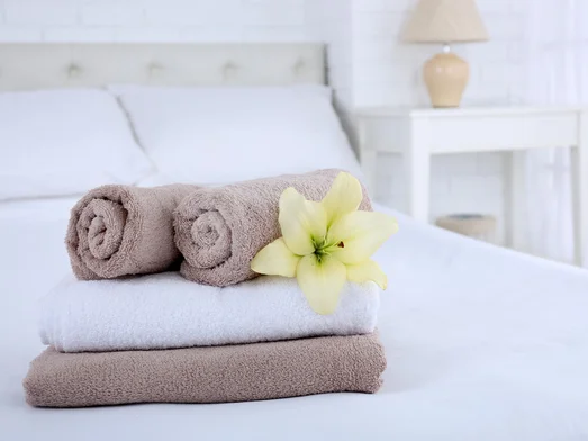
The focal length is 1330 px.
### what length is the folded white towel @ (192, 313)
~0.33 meters

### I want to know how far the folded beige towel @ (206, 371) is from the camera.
~1.28 meters

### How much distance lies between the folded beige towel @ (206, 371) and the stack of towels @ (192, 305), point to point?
~0.07 meters

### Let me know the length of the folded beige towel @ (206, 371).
~0.35 meters

